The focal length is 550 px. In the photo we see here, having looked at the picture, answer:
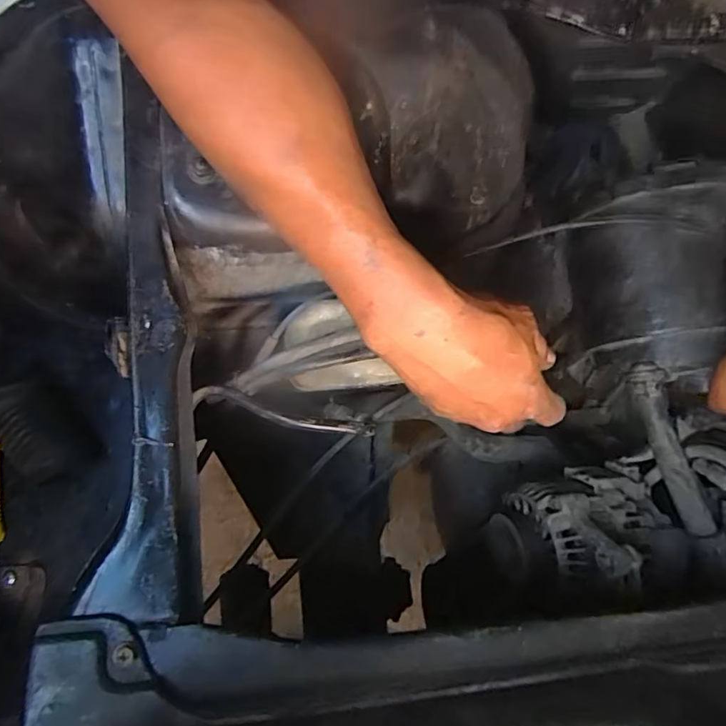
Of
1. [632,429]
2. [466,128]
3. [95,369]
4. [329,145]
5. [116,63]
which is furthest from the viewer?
[632,429]

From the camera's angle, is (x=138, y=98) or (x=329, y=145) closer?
(x=329, y=145)

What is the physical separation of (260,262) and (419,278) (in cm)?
16.2

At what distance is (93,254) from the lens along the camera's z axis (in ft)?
1.434

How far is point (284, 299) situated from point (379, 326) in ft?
0.730

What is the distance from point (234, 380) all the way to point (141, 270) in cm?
12.7

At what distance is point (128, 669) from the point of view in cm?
31.3

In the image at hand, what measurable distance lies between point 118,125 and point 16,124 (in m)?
0.102

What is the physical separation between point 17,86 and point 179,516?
0.361 metres

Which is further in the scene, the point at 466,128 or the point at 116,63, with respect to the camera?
the point at 466,128

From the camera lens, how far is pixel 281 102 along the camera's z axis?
298 mm

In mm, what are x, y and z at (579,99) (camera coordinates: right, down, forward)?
(238, -299, 651)

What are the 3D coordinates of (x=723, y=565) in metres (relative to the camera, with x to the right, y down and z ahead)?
(0.270, 0.153, 0.466)

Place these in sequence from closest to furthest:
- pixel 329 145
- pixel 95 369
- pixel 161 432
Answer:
pixel 329 145 → pixel 161 432 → pixel 95 369

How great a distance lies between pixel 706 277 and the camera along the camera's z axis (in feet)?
1.621

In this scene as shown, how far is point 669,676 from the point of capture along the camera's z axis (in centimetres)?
35.3

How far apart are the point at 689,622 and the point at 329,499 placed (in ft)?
1.227

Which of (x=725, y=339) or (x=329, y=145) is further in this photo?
(x=725, y=339)

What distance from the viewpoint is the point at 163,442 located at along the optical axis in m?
0.339

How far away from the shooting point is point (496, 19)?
508mm

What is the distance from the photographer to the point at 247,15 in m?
0.289

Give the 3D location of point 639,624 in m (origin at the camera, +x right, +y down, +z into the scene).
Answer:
(0.171, 0.165, 0.381)

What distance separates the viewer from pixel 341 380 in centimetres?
46.3
